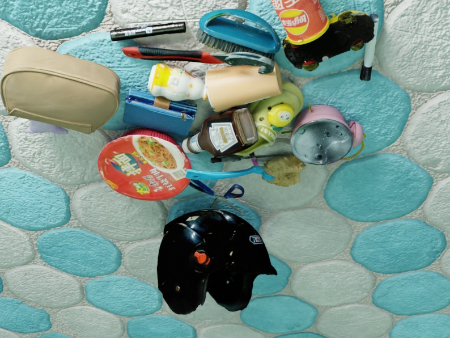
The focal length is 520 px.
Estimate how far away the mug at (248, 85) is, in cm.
91.6
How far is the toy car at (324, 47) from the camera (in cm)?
86.9
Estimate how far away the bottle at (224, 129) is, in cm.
98.5
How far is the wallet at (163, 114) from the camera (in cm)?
99.5
